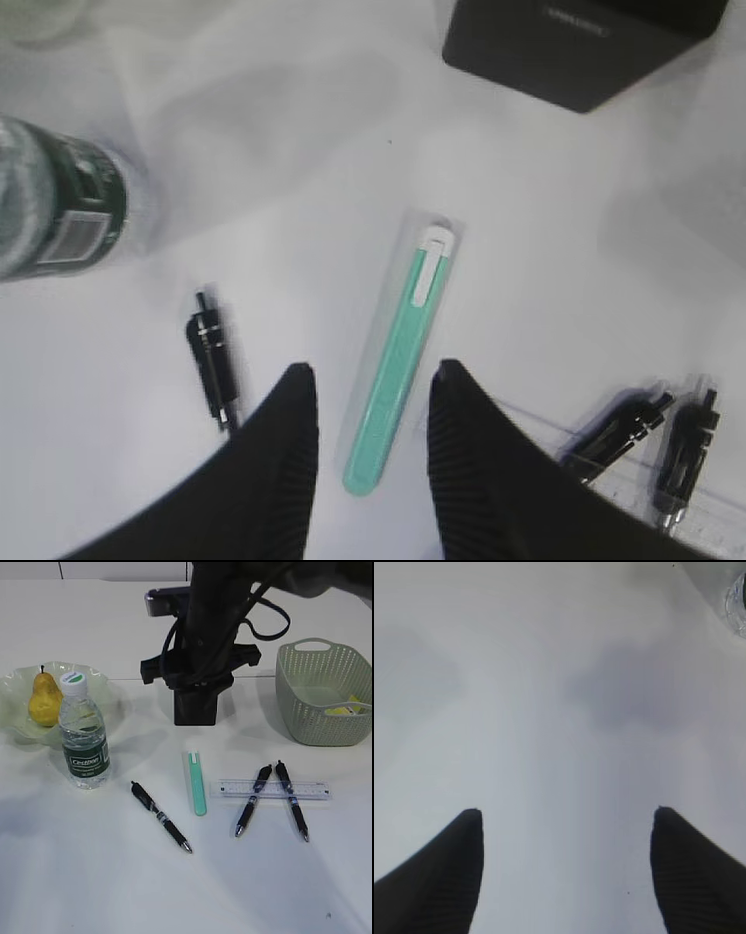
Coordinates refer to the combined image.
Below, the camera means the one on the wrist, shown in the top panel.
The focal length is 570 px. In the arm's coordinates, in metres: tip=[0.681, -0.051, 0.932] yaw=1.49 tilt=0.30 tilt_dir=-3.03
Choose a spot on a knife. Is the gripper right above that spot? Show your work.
Knife: at (402, 361)
Where the gripper would land: (382, 270)
Offset right in the image ≈ 0.009 m
Offset up in the image ≈ -0.038 m
Image right, in the arm's axes = (cos(yaw), sin(yaw)) = (cos(1.49), sin(1.49)) = (0.081, 0.997)
Image up, in the arm's axes = (-sin(yaw), cos(yaw)) = (-0.997, 0.081)
Move = offset right × image right + offset up × image up = 0.009 × (0.081, 0.997) + (-0.038) × (-0.997, 0.081) = (0.039, 0.006) m
New position = tip + move = (0.681, -0.051) + (0.039, 0.006) = (0.720, -0.045) m
Distance to move = √(0.039² + 0.006²) = 0.039 m
Lined up (within 0.02 m)? 0.039 ≥ 0.02, so no
